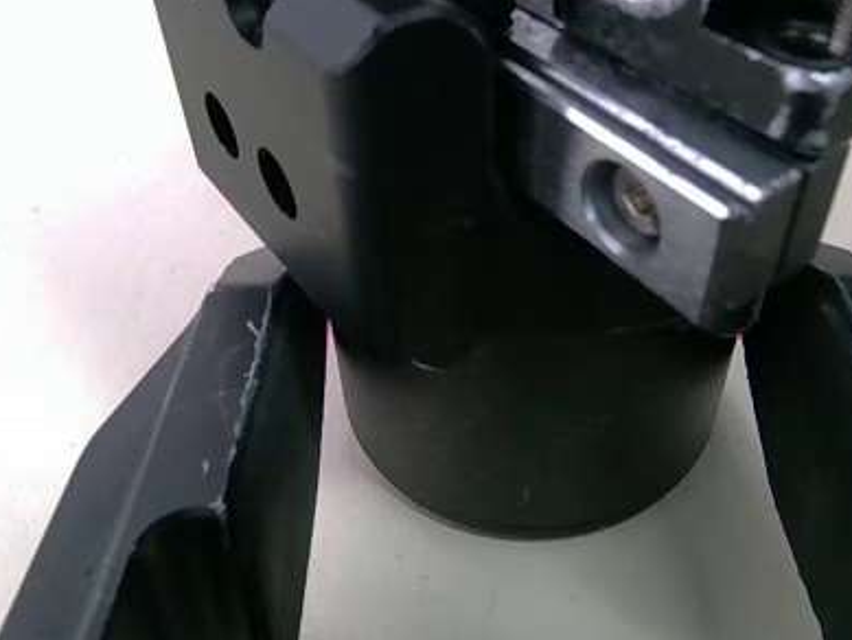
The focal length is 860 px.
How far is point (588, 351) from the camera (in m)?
0.074
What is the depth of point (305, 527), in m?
0.073
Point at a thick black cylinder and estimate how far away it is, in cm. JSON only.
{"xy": [555, 432], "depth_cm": 8.1}
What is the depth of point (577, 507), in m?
0.089
